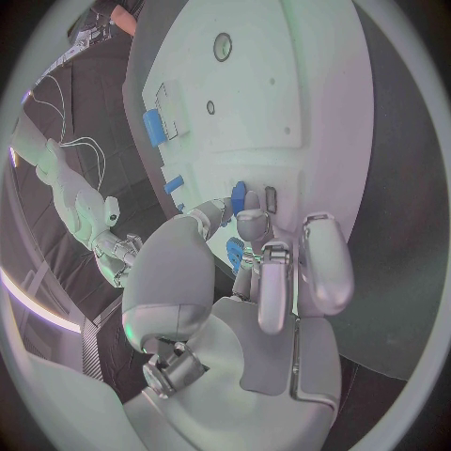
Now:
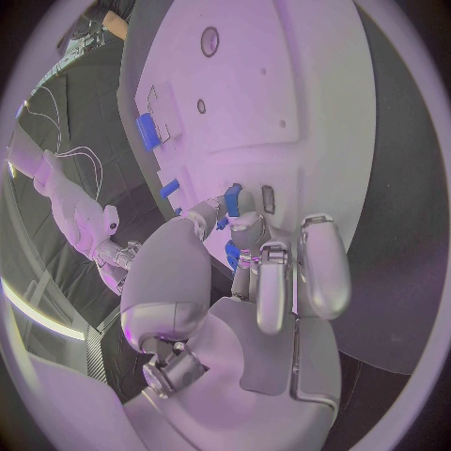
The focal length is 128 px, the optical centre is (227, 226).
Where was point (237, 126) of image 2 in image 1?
[244, 129]
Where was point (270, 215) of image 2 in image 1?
[272, 215]
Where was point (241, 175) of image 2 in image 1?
[246, 175]
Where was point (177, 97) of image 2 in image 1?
[186, 96]
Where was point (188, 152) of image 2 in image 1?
[194, 150]
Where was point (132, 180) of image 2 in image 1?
[134, 175]
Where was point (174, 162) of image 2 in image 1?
[179, 158]
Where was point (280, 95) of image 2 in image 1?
[286, 104]
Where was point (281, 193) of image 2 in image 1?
[283, 194]
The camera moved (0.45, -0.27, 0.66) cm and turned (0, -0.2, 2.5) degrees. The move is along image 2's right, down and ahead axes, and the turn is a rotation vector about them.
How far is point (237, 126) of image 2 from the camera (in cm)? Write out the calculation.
In image 1: (244, 129)
Lens distortion: too large to triangulate
Depth by eye ≈ 9.4 cm
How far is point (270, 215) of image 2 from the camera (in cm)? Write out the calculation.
In image 1: (272, 215)
Lens distortion: small
With the camera's turn undone = (272, 215) rotated by (0, 0.2, -2.5) degrees = (272, 213)
Parallax in x = 272 − 270 = 2 px, too small to triangulate
Depth by eye ≈ 12.2 cm
